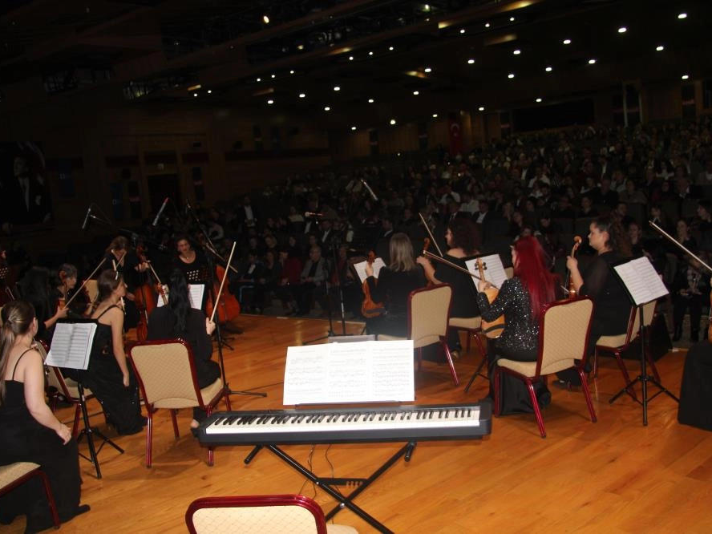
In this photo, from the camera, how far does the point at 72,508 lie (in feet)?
11.8

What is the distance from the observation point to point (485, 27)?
10926 millimetres

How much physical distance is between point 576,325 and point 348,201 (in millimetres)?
10166

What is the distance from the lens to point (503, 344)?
4.28 meters

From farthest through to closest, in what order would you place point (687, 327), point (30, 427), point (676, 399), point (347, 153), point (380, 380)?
point (347, 153), point (687, 327), point (676, 399), point (30, 427), point (380, 380)

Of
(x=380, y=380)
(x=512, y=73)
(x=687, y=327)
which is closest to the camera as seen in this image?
(x=380, y=380)

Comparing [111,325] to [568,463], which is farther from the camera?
[111,325]

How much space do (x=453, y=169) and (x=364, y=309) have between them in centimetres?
916

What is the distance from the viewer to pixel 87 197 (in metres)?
16.7

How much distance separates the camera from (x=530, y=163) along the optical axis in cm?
1326

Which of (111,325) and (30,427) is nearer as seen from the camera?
(30,427)

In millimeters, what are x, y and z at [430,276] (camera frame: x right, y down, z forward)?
(667, 83, 5869)

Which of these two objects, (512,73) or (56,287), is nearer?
(56,287)

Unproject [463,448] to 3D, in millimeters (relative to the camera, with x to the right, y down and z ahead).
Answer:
(668, 1125, 4045)

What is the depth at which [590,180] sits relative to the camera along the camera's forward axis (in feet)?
32.8

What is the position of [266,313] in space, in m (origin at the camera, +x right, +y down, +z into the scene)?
(-1.33, 0.69, 9.64)

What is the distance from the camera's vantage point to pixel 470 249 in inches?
226

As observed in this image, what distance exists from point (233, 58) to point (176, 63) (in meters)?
1.65

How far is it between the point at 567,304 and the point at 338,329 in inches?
163

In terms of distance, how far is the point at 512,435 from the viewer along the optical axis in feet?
13.6

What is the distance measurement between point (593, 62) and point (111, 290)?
664 inches

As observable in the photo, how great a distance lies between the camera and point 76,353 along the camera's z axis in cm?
391

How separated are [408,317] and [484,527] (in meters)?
2.06
